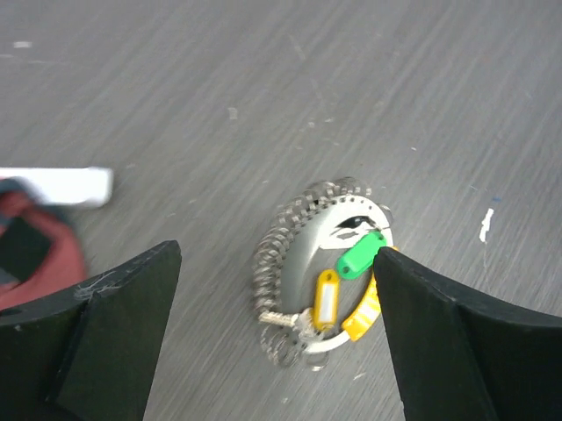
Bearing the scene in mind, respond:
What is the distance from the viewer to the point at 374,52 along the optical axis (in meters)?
0.331

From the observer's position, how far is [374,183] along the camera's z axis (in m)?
0.303

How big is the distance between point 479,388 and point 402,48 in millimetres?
336

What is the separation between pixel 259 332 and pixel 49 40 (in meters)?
0.328

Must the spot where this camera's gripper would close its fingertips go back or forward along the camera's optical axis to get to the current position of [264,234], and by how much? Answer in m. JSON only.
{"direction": "forward", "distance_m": 0.140}

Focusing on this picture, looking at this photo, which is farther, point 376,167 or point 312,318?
point 376,167

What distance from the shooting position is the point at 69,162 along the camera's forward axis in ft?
0.966

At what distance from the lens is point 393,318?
0.408 feet

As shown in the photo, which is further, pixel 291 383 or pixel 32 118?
pixel 32 118

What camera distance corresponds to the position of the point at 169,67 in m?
0.318

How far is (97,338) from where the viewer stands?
0.083m

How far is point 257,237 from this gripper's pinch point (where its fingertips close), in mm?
140

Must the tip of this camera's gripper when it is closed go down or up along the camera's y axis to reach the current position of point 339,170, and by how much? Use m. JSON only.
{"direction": "up", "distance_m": 0.053}

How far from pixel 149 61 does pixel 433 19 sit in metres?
0.282

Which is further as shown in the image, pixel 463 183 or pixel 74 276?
pixel 463 183

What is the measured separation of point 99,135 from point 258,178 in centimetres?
14.6

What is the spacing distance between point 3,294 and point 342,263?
24.5cm

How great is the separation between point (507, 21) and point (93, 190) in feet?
1.391

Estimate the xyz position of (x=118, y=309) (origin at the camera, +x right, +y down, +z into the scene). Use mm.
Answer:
(-45, 27, 94)

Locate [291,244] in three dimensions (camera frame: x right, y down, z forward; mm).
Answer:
(8, 27, 288)

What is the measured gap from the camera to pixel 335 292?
276 millimetres

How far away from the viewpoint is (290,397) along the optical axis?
10.40 inches

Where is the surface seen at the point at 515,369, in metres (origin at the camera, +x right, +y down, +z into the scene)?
(0.042, 0.029, 0.062)

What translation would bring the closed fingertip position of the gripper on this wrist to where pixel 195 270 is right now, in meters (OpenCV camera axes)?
(-0.068, 0.031, 0.131)

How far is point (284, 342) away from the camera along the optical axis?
272 mm
